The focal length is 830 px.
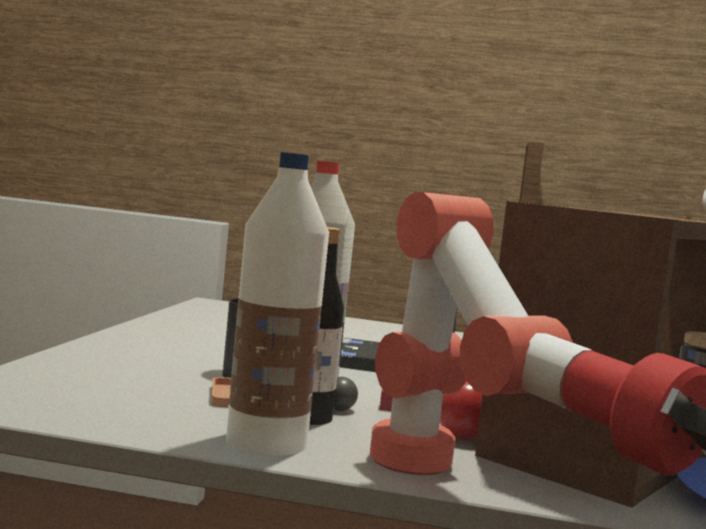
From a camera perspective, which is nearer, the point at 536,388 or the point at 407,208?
the point at 536,388

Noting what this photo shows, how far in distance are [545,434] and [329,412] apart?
258 millimetres

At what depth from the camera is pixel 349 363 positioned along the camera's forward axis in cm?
127.9

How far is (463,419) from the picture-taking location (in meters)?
0.946

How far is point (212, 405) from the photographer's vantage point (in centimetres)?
100.7

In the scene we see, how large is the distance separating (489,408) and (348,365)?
1.320 ft

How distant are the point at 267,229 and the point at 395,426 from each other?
0.244m

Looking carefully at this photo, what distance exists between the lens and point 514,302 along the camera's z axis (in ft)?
2.424

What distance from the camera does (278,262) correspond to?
82.9 cm

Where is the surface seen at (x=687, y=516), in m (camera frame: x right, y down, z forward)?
(0.327, 0.246, 0.805)

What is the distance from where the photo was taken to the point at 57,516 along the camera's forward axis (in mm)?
2610

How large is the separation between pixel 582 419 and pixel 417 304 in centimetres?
20.5

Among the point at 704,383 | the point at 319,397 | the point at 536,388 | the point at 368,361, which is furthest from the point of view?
the point at 368,361

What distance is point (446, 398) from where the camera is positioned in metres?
0.959

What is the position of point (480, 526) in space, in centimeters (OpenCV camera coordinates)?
(12.0, 24.8, 77.9)

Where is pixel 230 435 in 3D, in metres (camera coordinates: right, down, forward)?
(-0.128, 0.179, 0.867)

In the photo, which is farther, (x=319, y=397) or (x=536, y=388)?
(x=319, y=397)

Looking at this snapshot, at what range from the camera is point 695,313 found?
1.268 metres

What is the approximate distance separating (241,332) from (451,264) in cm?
23.1

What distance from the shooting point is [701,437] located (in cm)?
57.2

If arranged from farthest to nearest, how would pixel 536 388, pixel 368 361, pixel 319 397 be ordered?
pixel 368 361 → pixel 319 397 → pixel 536 388

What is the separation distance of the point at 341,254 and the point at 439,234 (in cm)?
29.1
